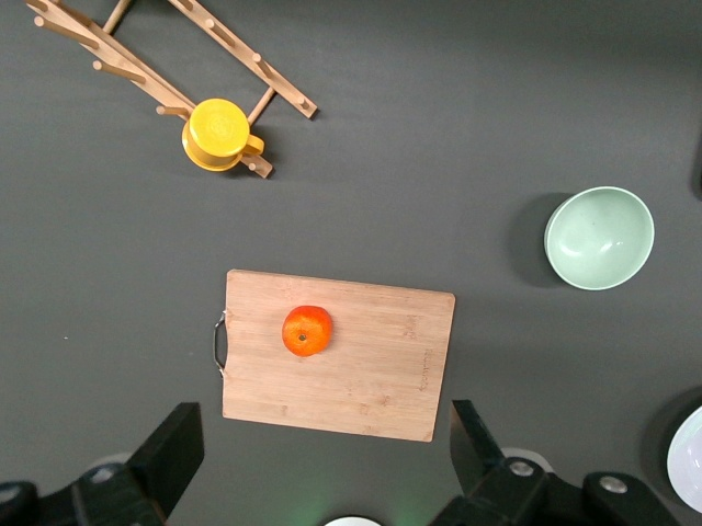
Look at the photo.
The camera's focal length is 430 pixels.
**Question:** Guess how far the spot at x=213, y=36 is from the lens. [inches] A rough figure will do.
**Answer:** 21 in

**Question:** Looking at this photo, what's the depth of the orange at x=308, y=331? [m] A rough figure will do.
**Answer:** 0.57 m

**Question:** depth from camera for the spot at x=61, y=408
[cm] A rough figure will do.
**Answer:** 69 cm

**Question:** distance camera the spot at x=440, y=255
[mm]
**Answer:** 608 mm

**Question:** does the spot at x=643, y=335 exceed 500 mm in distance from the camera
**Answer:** Yes

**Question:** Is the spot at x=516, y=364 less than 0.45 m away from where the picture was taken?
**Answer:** No

